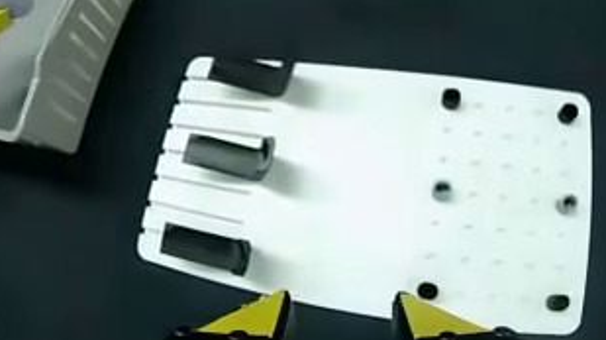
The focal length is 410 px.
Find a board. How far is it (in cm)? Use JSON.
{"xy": [373, 189], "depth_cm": 25.5}
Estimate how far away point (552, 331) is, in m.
0.207
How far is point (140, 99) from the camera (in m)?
0.319
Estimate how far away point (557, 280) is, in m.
0.216
